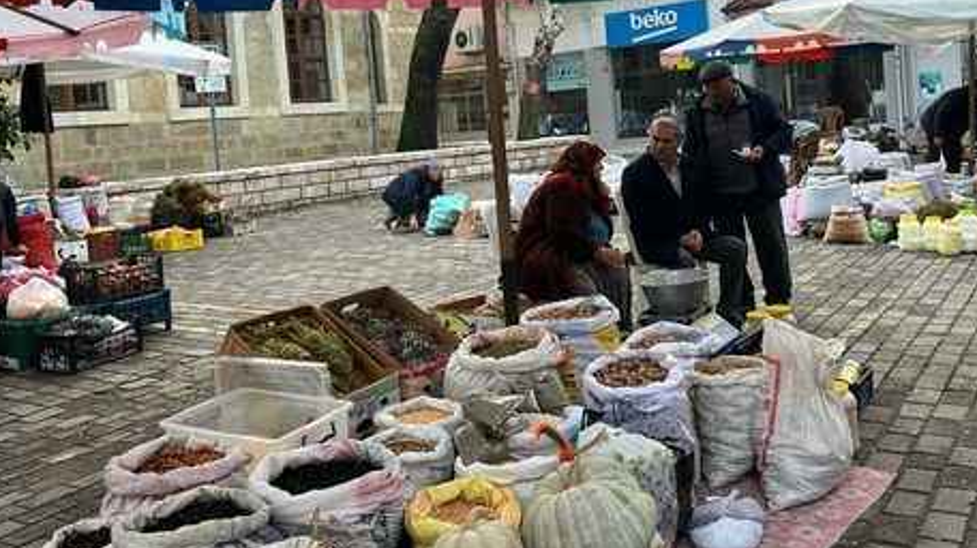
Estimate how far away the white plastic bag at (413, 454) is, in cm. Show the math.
Opposite edges: (368, 439), (452, 439)
True size ~ 28.0 cm
Size in pixels = 452 - 368 = 84 px
Focal length ~ 950 px
Distance from the camera = focal length * true size / size in pixels = 950 * 28.0 / 84 = 316.7 cm
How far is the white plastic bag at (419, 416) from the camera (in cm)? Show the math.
Opposite edges: (374, 415), (463, 420)
True size ~ 33.3 cm
Size in pixels = sqrt((463 - 374)**2 + (420 - 415)**2) = 89 px
Distance from the camera = focal length * true size / size in pixels = 950 * 33.3 / 89 = 355.4 cm
